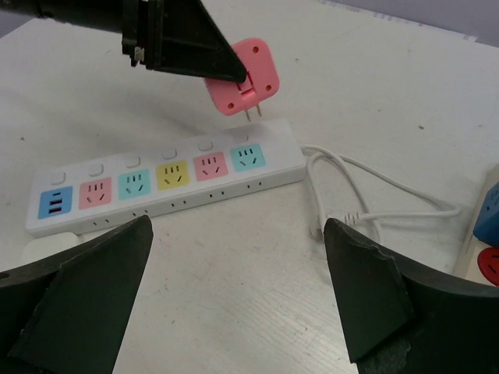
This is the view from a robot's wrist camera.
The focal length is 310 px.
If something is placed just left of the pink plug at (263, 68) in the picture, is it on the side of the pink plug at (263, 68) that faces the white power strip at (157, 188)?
Yes.
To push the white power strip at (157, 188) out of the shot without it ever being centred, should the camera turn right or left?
Right.
